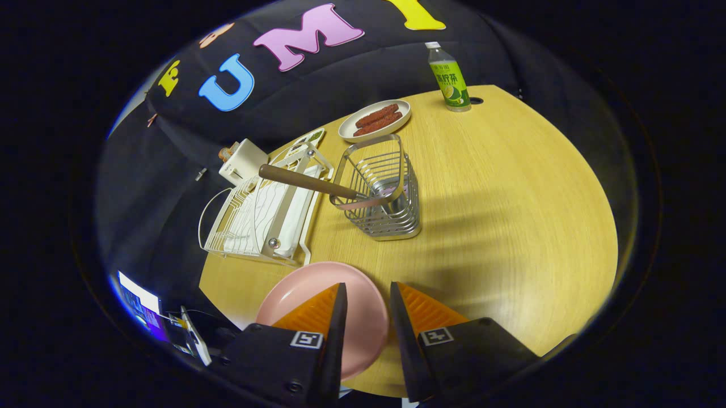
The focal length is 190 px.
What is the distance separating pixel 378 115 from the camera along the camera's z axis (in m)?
0.435

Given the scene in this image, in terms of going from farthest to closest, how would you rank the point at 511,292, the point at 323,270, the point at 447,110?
the point at 447,110 → the point at 323,270 → the point at 511,292

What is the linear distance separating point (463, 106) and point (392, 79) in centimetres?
34.3

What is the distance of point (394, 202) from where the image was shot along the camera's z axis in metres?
0.185

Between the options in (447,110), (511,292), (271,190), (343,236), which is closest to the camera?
(511,292)

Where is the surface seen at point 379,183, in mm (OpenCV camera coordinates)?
(18, -49, 282)

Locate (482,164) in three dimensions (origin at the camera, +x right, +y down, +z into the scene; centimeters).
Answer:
(17.4, -8.2, 23.5)

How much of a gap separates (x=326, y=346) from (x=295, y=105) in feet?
2.636

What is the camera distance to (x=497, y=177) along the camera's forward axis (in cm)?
21.1

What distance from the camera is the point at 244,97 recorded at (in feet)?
1.639

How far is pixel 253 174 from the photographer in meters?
0.557

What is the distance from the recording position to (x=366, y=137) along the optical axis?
0.384 m

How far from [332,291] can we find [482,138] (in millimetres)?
347

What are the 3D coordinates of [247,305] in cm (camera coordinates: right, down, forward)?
(-25.3, 22.6, 28.1)

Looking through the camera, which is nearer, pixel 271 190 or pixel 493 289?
pixel 493 289

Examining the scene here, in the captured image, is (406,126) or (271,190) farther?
(271,190)

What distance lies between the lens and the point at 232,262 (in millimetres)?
399

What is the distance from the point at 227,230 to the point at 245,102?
61.3cm

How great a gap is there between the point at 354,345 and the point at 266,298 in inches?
6.10

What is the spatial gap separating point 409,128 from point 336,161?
192 millimetres

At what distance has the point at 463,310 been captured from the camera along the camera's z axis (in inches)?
5.71

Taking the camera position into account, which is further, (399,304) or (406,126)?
(406,126)

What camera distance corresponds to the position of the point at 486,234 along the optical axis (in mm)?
181
